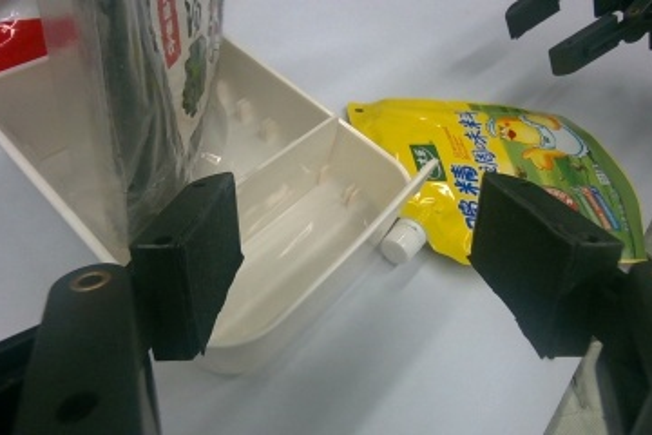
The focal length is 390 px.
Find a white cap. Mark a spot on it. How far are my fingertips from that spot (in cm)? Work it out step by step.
Where the fingertips would meet: at (350, 200), depth: about 10.8 cm
White cap: at (404, 240), depth: about 22.4 cm
Ahead = object depth - fingertip depth = 22.4 - 10.8 = 11.6 cm
Right of the fingertips: about 3.6 cm
Down from the fingertips: about 1.7 cm
Straight-line distance = sqrt(ahead^2 + right^2 + down^2) = sqrt(11.6^2 + 3.6^2 + 1.7^2) = 12.3 cm
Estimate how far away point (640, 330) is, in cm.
6.2
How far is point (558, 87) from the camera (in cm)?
37.8
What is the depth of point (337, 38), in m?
0.363
